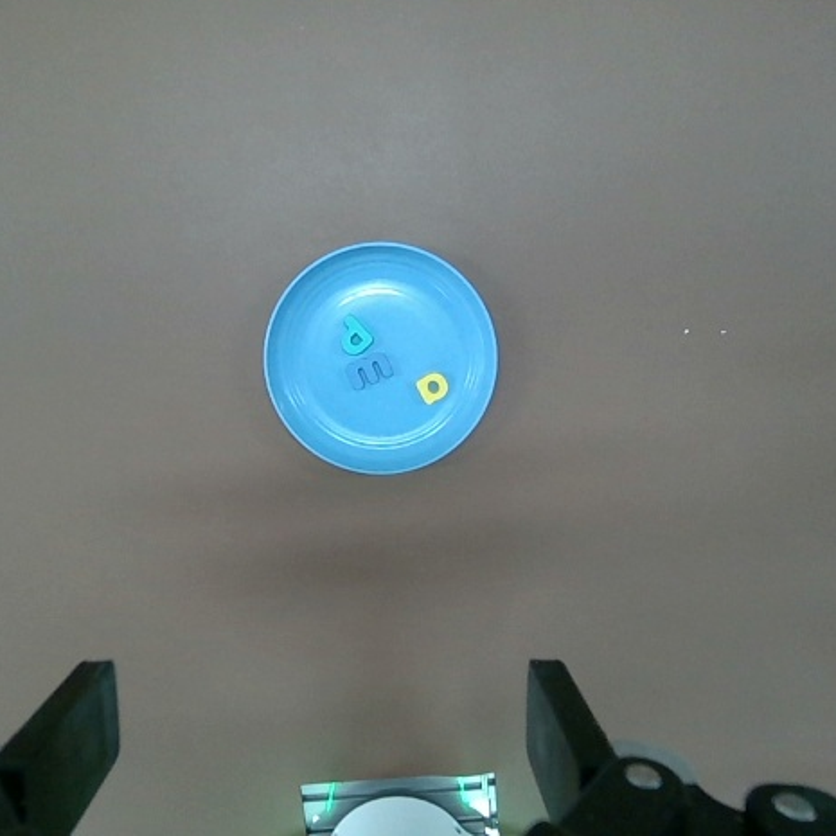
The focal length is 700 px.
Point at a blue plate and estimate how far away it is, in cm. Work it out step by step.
Location: (382, 355)
Edge pixels: (265, 358), (497, 358)
Apparent size = 497 - 265 = 232 px
Physical size ≈ 19.7 cm
Distance = focal length * physical size / apparent size = 700 * 19.7 / 232 = 59.4 cm
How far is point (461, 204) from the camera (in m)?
0.589
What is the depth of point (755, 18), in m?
0.559
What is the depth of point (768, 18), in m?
0.559
